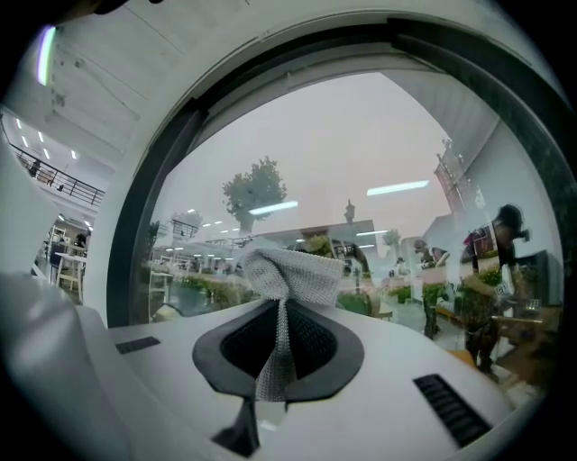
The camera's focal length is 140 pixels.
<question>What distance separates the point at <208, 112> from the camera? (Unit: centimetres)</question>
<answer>91.0cm</answer>
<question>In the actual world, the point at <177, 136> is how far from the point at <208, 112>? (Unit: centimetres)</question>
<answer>47.0cm</answer>
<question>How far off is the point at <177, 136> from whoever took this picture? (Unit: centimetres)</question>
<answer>69.0cm</answer>
